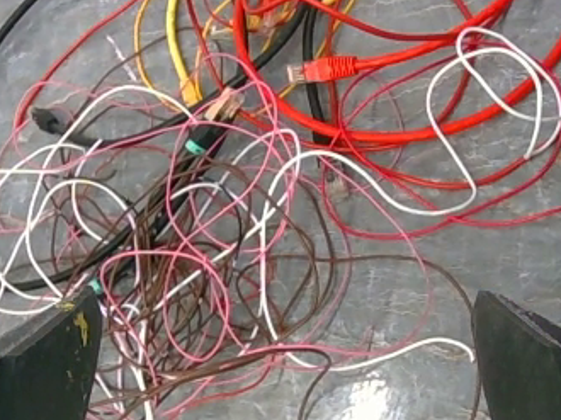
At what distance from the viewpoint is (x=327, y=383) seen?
1.099 ft

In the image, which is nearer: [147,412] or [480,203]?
[480,203]

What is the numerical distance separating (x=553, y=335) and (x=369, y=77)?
0.950 ft

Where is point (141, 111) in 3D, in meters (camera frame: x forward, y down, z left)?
(0.454, -0.067, 0.094)

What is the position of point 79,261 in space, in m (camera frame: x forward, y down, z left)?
(0.430, 0.033, 0.130)

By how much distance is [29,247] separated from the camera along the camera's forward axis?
0.452 m

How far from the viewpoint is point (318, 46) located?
1.339 feet

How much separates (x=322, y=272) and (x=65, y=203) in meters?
0.198

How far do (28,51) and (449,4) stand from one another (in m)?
0.339

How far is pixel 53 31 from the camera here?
53.2 centimetres

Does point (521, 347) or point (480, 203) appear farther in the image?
point (480, 203)

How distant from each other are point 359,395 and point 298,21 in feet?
0.719

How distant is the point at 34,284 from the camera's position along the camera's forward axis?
0.433 m

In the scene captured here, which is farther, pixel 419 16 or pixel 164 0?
pixel 164 0

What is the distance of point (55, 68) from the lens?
0.514 meters

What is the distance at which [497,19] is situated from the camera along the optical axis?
0.363m

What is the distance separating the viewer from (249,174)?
397mm
